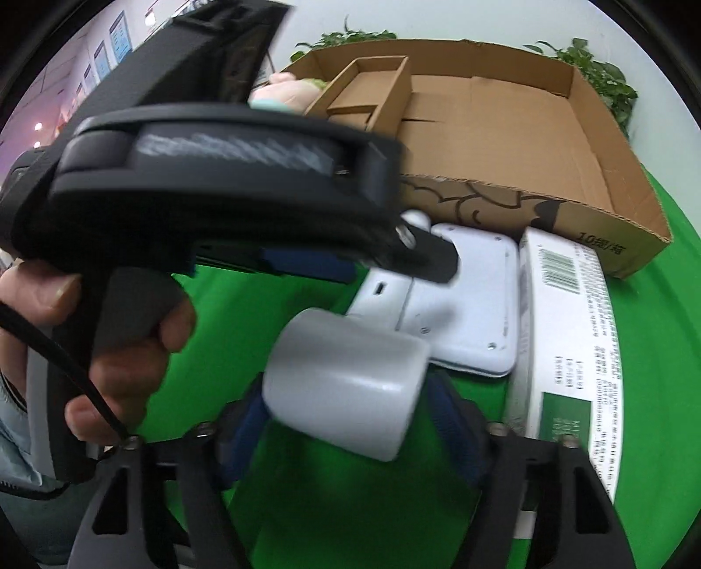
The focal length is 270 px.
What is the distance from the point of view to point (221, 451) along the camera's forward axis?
69 mm

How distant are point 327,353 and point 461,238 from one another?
0.134 m

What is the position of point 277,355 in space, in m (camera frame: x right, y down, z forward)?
(-0.029, 0.021, 0.103)

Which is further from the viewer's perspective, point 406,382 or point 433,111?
point 433,111

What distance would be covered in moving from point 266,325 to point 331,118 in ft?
0.863

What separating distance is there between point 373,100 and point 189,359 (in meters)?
0.342

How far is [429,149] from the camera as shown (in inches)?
10.32

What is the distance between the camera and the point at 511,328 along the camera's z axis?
0.133 metres

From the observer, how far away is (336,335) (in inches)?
4.27

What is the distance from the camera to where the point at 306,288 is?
0.681ft

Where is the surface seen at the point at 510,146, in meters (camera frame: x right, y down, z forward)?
(0.191, -0.187, 0.240)

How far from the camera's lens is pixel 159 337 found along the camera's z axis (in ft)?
0.274

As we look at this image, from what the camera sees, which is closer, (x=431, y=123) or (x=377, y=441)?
(x=377, y=441)

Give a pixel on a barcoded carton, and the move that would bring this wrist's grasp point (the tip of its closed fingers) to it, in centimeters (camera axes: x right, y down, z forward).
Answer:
(565, 332), offset (10.9, -2.2, -2.3)

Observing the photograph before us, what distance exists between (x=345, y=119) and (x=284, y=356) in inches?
11.63

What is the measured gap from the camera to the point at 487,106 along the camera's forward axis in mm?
274

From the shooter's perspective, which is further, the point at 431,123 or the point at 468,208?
the point at 431,123

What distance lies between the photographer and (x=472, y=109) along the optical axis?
0.911 feet
